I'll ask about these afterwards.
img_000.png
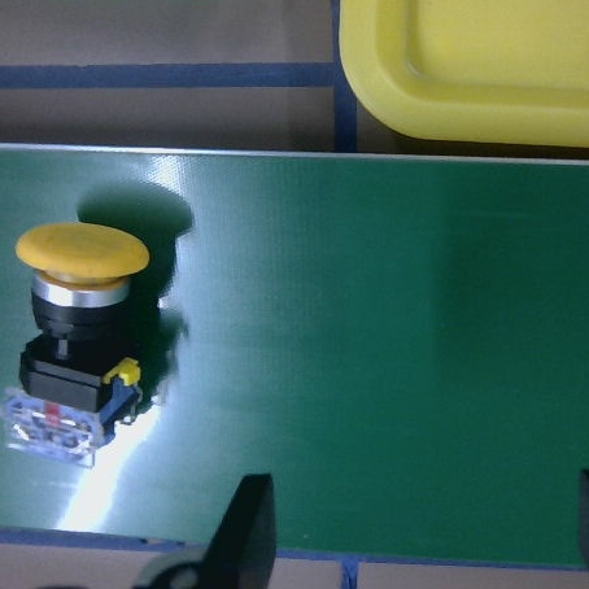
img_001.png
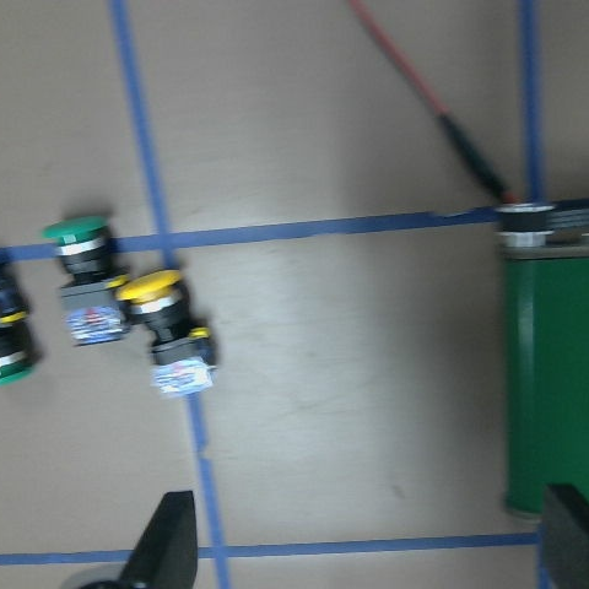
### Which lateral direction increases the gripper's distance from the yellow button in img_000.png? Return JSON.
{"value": "right"}

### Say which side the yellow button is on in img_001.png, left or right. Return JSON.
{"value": "left"}

